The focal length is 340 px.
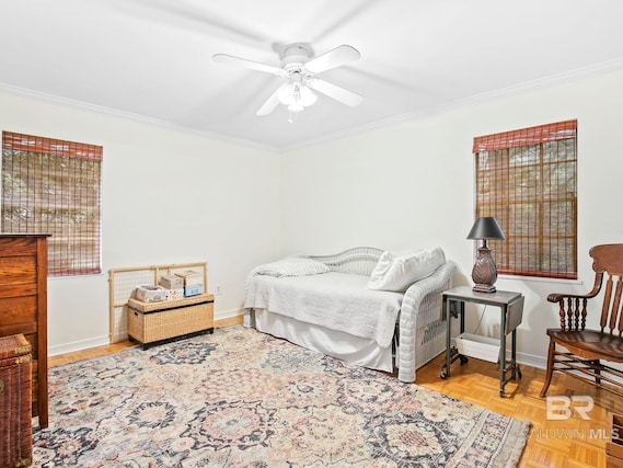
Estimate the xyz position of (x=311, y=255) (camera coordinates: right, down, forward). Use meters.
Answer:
(0.00, 0.31, 4.82)

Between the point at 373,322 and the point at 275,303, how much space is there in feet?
4.05

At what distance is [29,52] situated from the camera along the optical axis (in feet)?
7.96

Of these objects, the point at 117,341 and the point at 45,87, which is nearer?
the point at 45,87

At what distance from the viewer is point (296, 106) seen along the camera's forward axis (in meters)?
2.62

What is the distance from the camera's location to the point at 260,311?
157 inches

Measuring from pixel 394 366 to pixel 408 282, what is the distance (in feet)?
2.31

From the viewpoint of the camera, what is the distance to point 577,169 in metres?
2.86

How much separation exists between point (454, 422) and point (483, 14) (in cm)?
247

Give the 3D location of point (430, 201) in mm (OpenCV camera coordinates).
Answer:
(1272, -350, 3695)

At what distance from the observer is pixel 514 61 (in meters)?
2.65

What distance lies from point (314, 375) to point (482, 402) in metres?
1.24

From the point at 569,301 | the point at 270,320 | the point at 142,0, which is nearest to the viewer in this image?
the point at 142,0

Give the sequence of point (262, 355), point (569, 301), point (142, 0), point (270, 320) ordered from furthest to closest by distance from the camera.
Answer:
point (270, 320), point (262, 355), point (569, 301), point (142, 0)

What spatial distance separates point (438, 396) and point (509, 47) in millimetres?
2515

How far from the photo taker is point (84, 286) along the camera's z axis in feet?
11.2

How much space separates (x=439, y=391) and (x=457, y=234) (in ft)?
5.20

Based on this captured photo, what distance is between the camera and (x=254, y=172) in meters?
4.95

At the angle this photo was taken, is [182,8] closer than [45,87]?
Yes

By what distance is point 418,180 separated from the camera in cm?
379

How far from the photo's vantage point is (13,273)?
1.99 m

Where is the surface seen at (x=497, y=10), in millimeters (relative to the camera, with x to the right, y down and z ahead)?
(1081, -1298, 2019)

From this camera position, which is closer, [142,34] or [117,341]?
[142,34]
